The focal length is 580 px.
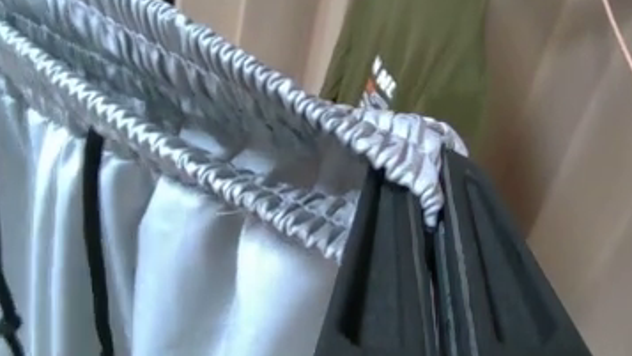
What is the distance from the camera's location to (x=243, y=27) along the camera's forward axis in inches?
34.85

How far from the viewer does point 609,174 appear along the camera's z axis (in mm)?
679

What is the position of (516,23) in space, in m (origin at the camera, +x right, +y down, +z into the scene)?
(0.240, -0.184, 0.667)

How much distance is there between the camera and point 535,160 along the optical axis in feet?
2.38

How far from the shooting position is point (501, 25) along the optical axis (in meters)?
0.68

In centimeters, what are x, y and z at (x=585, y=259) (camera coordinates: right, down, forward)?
(36.9, 11.1, 74.5)

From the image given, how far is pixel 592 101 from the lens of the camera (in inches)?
25.77

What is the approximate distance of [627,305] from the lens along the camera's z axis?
73.8cm

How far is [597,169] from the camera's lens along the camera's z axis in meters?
0.69

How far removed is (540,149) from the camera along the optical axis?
28.14 inches

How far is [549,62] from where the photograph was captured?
0.66m

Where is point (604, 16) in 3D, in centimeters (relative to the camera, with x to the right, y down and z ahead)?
(32.3, -18.1, 61.1)
